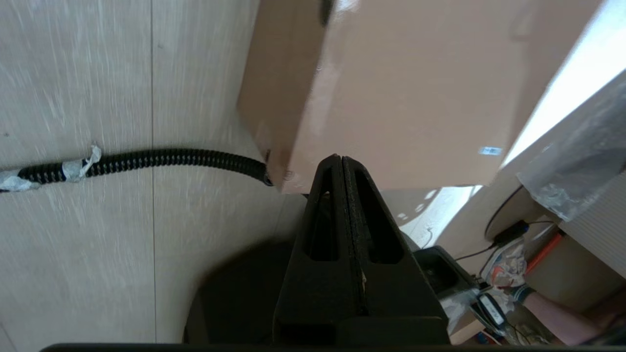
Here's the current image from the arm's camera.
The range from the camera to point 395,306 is 7.1 centimetres.
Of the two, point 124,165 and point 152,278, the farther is point 152,278.
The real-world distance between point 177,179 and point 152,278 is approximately 22.3 centimetres.
